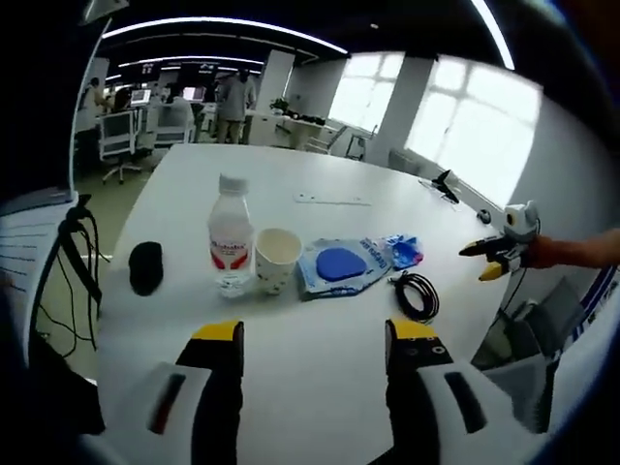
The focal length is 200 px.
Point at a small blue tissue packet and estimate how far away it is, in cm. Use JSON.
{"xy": [336, 266], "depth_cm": 37.4}
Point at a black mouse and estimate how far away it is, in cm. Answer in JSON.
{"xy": [145, 259], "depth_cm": 23.7}
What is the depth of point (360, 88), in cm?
342.2
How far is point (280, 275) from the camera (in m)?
0.265
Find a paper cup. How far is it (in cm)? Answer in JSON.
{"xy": [278, 246], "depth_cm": 30.5}
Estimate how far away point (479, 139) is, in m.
1.736
